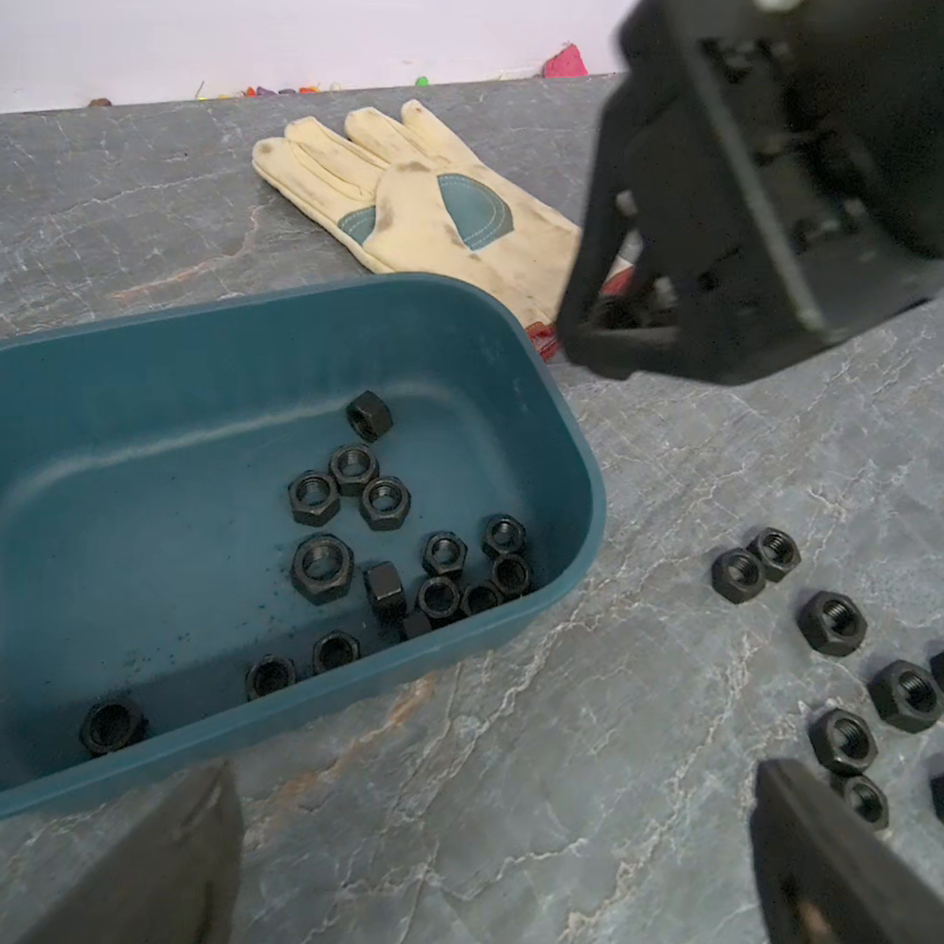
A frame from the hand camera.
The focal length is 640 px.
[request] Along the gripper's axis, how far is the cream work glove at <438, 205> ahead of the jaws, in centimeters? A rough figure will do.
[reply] The cream work glove at <438, 205> is 37 cm ahead.
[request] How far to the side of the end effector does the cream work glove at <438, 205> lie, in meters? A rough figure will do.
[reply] Around 0.03 m left.
